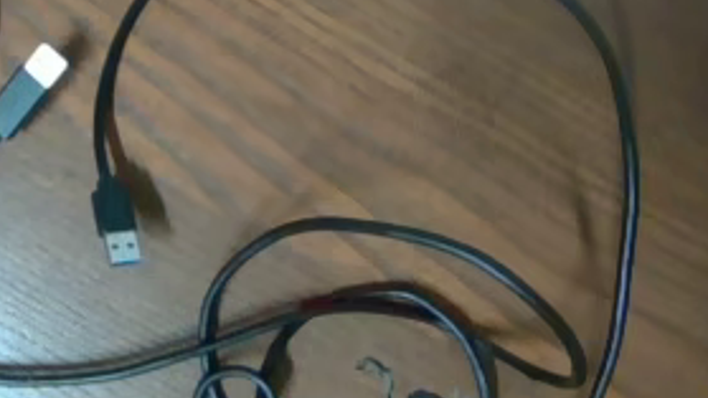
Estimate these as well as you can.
depth at point x=300, y=46 (meters): 0.332
range to point x=166, y=267 (meters): 0.322
distance from camera to point x=298, y=330 (meters): 0.333
depth at point x=356, y=214 (meters): 0.337
point x=564, y=59 depth from viewpoint (meters): 0.353
point x=354, y=381 camera range (meters): 0.337
point x=628, y=72 observed depth (meters): 0.358
